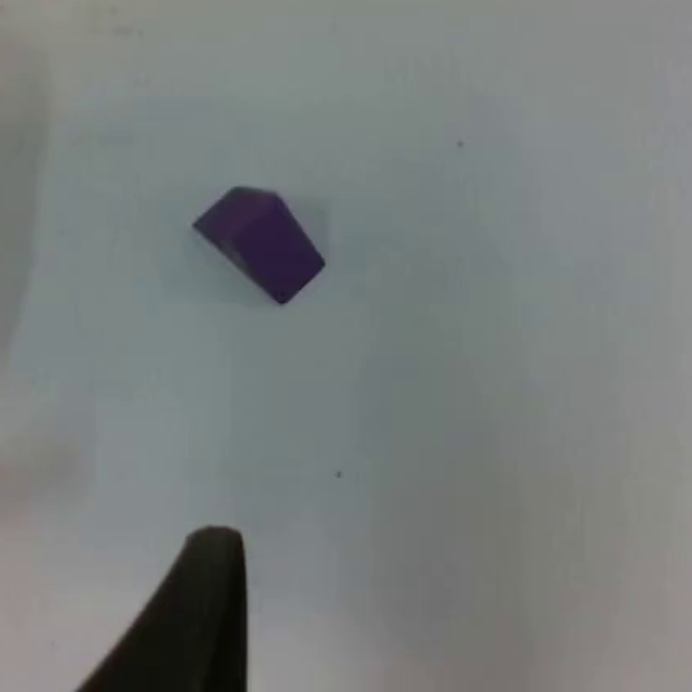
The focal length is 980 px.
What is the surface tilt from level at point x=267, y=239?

56 degrees

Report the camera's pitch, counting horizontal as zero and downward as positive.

68 degrees

